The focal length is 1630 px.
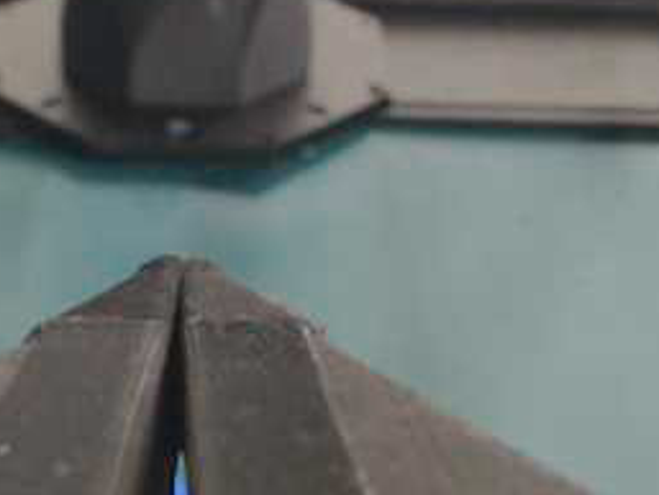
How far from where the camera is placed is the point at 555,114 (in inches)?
31.83

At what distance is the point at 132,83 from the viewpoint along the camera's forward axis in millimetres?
742

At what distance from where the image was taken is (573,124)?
2.637 ft

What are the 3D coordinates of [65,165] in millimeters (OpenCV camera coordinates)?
(-123, -38, 754)

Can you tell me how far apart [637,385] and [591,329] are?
0.041 m

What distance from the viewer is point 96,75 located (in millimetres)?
752

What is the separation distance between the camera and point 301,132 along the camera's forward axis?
2.488 feet

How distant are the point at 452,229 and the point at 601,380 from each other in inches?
4.85

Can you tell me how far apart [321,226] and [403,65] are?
0.616 feet

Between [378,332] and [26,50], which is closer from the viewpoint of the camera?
[378,332]

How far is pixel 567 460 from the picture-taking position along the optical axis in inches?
22.48

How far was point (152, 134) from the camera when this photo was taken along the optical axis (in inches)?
29.31

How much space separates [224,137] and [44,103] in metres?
0.088

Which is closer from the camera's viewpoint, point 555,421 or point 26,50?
point 555,421

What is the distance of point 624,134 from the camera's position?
0.804 metres

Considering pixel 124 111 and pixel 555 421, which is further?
pixel 124 111

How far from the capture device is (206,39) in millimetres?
726

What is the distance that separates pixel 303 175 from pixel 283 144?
0.017 meters

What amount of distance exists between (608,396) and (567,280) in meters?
0.084

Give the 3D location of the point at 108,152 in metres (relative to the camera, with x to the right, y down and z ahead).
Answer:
(-0.100, -0.043, 0.737)

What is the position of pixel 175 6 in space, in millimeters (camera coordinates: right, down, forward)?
(-67, -106, 713)
